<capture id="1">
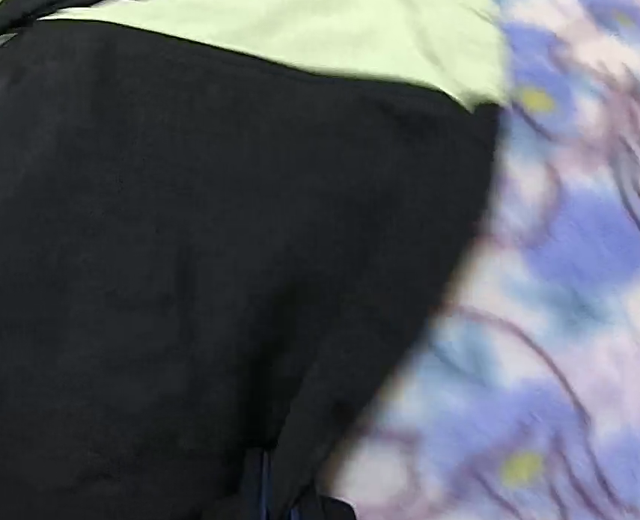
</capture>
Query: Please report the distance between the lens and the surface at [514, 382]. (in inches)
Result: about 4.1 in
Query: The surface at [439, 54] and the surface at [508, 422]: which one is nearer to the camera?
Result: the surface at [508, 422]
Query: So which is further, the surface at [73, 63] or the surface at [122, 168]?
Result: the surface at [73, 63]
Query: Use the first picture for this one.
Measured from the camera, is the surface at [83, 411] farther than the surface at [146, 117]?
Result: nope
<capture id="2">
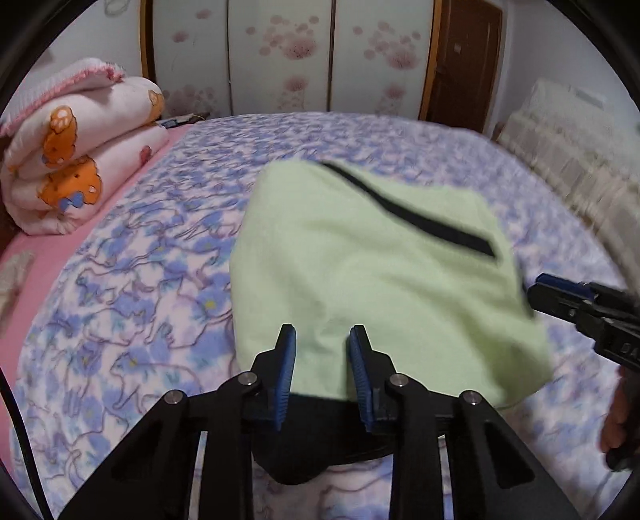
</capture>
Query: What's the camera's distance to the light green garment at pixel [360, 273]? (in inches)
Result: about 6.6 in
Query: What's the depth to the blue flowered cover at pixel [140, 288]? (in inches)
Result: about 11.0 in
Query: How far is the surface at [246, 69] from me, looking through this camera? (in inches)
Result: about 46.8 in
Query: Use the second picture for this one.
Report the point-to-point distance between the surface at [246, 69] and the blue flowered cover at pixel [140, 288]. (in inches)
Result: about 65.5 in
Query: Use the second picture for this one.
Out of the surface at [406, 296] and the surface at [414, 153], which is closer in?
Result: the surface at [406, 296]
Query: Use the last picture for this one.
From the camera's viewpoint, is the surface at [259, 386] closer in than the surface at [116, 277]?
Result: yep
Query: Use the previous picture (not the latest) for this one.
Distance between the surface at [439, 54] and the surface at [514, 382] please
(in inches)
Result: about 4.6 in
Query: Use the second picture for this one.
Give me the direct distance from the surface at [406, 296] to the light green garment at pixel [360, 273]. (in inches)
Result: about 1.4 in
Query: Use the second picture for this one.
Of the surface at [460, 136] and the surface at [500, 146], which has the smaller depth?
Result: the surface at [460, 136]
